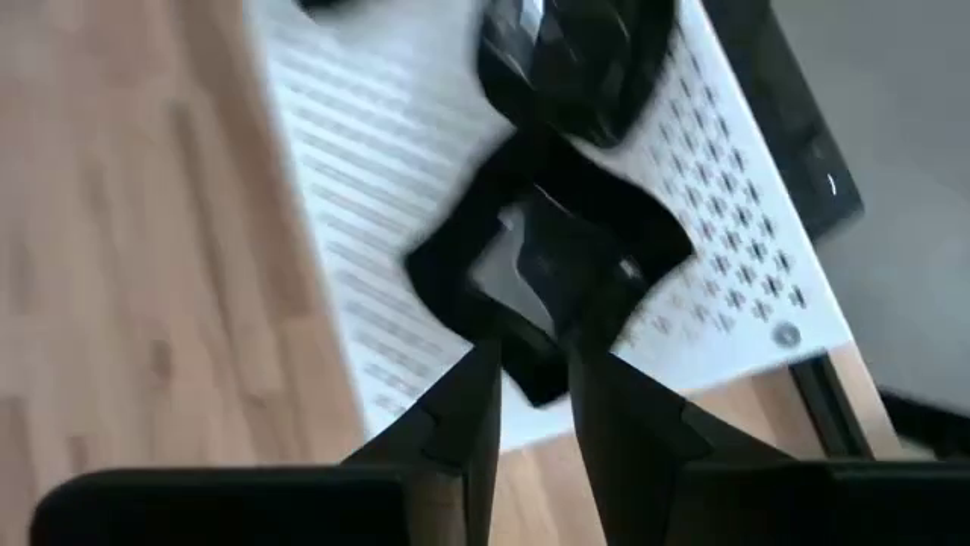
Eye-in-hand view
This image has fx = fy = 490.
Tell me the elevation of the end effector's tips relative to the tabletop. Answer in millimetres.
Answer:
251
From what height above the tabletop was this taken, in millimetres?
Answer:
361
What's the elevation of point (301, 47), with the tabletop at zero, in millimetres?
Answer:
138
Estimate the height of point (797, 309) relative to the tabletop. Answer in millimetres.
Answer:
137
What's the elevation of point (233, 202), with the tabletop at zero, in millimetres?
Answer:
0
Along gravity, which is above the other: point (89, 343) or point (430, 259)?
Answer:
point (430, 259)
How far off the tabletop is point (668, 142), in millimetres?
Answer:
136
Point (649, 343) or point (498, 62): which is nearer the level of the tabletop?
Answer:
point (649, 343)
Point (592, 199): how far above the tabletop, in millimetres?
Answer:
168
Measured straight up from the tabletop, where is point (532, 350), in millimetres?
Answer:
174
